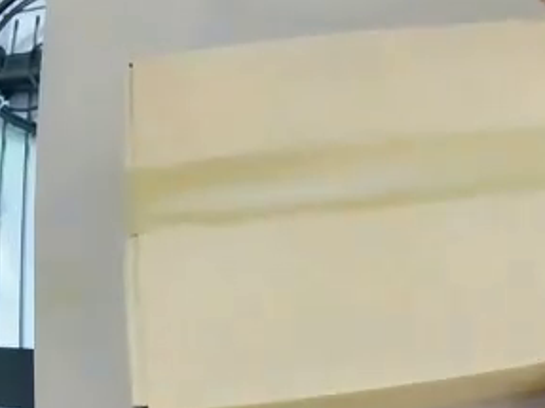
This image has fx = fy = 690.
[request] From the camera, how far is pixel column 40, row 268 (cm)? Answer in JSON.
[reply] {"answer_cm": 50.0}
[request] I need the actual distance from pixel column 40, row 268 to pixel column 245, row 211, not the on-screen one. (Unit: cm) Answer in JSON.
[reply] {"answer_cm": 19.5}
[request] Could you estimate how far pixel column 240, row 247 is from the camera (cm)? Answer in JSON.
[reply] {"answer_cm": 38.8}
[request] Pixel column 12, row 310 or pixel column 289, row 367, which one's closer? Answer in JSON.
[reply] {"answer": "pixel column 289, row 367"}
